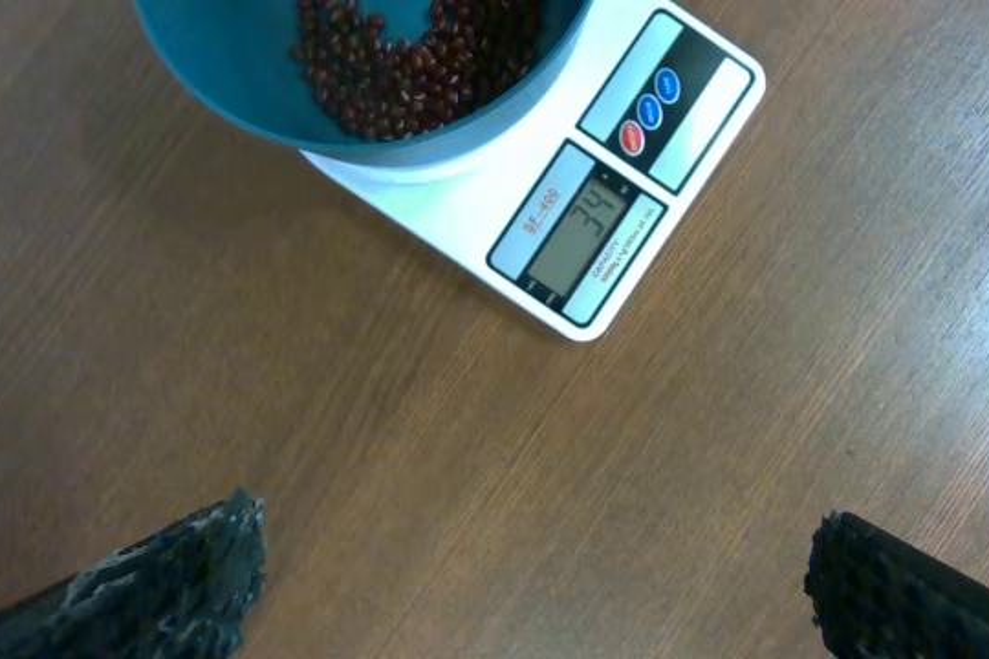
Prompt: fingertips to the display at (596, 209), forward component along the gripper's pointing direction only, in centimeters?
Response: 19.5 cm

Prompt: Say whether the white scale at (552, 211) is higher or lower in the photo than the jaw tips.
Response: Higher

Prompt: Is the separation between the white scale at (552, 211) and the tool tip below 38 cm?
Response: Yes

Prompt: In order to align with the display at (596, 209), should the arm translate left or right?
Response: Right

